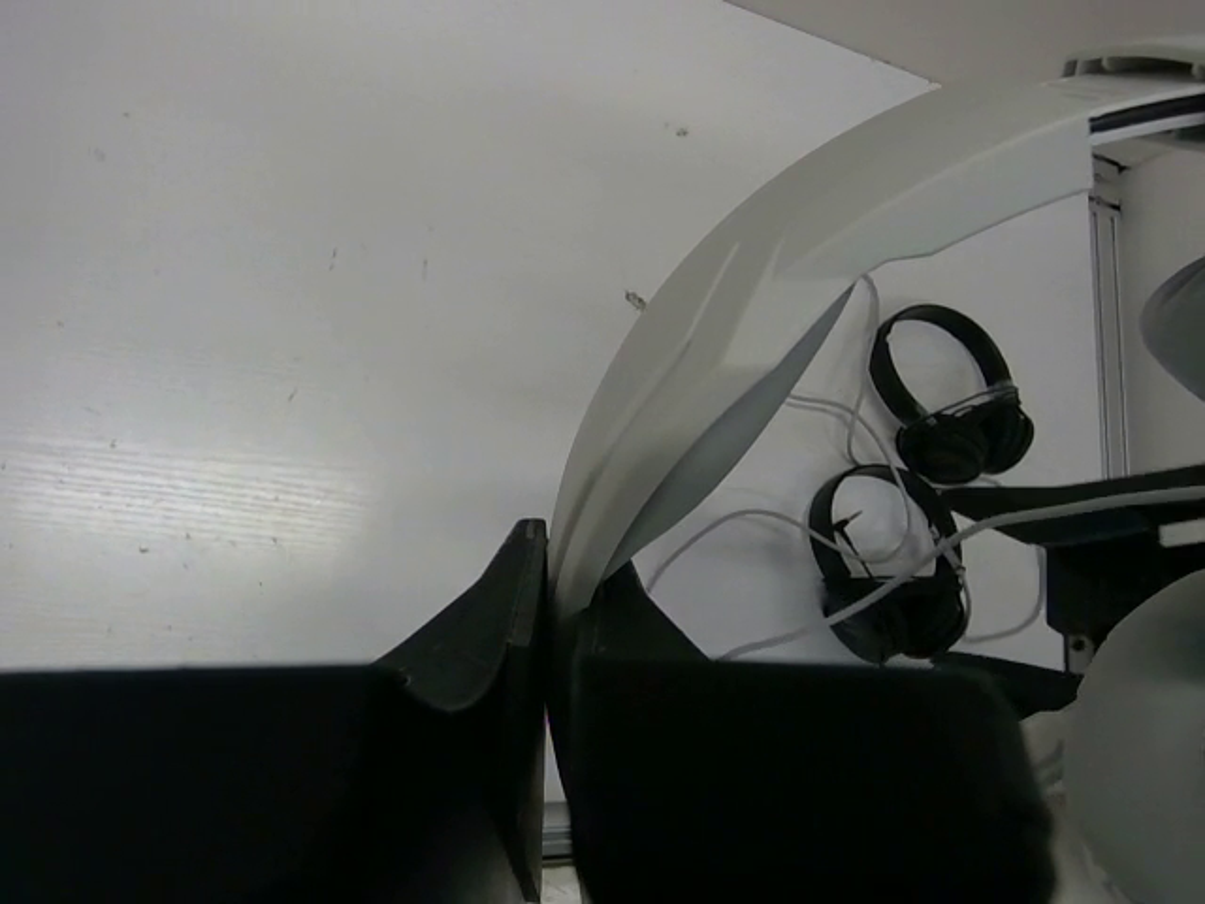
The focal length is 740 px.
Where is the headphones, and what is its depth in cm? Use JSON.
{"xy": [964, 441], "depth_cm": 64.1}
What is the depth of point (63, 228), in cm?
46.2
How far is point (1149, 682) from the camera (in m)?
0.168
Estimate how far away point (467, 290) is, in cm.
55.6
